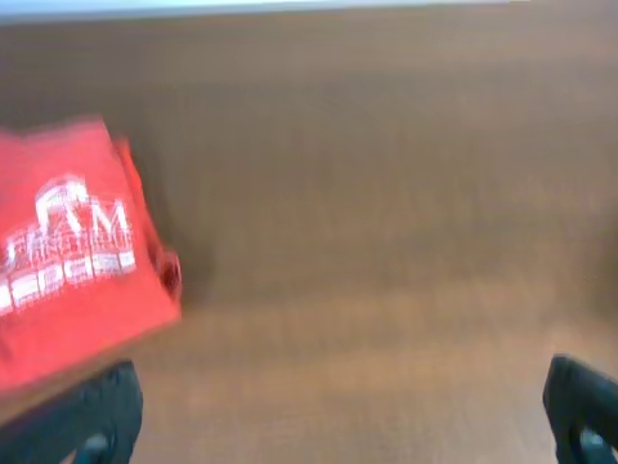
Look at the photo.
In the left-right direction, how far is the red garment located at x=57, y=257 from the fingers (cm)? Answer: Looks like 20.4 centimeters to the left.
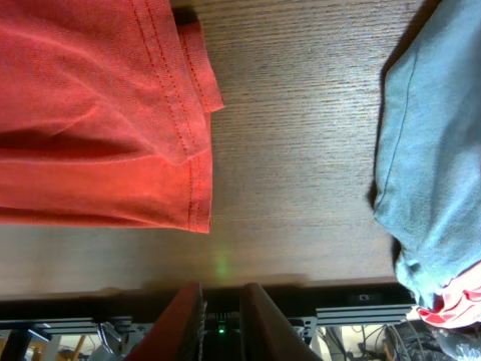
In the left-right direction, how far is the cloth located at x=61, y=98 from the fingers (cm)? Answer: Looks like 8.2 centimeters to the left.
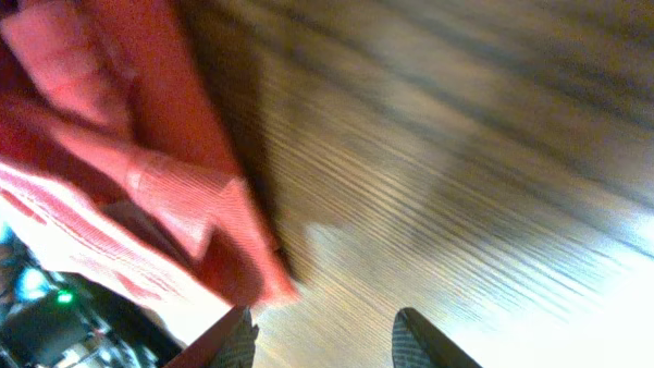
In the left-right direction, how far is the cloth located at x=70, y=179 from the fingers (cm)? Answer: Looks like 8.9 centimeters to the left.
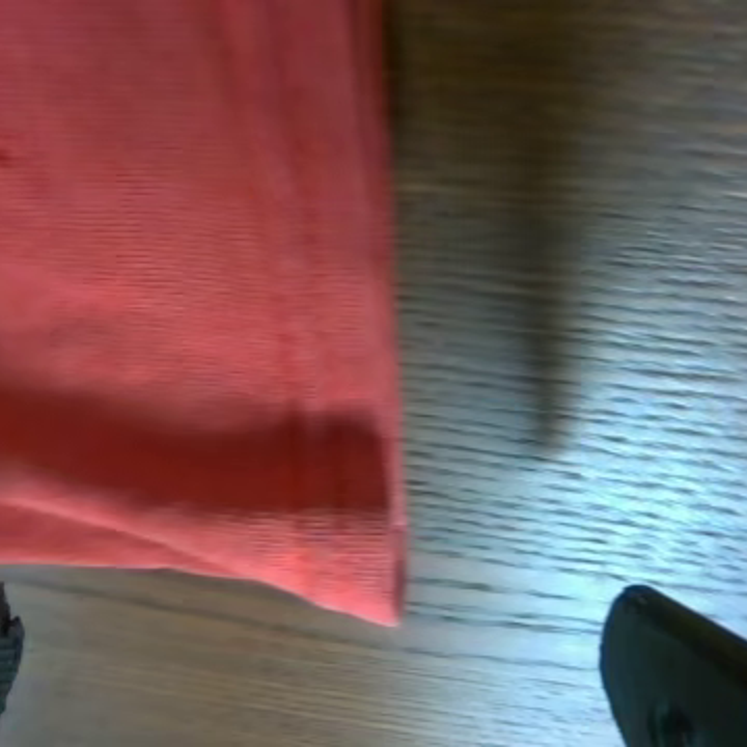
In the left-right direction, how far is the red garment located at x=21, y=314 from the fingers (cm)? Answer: Looks like 4.6 centimeters to the left.
